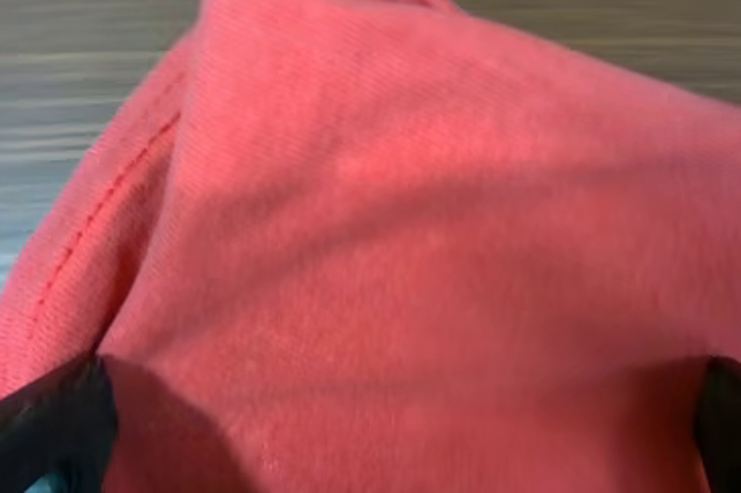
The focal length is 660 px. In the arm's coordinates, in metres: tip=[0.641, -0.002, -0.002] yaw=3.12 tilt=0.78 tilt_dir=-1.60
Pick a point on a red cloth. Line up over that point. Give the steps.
Red cloth: at (411, 244)
Where the gripper would land: (401, 390)
Error right in the picture ≈ 0.001 m
Error up in the picture ≈ 0.021 m
Picture right, in the arm's axes = (cos(yaw), sin(yaw)) = (cos(3.12), sin(3.12)) = (-1.000, 0.022)
Picture up, in the arm's axes = (-sin(yaw), cos(yaw)) = (-0.022, -1.000)
Move = error right · picture right + error up · picture up = 0.001 · (-1.000, 0.022) + 0.021 · (-0.022, -1.000) = (-0.001, -0.021) m
New position = tip + move = (0.641, -0.002) + (-0.001, -0.021) = (0.640, -0.023) m
Length of the move = √((-0.001)² + (-0.021)²) = 0.021 m
Lined up before moving (within 0.02 m)? 0.021 ≥ 0.02, so no
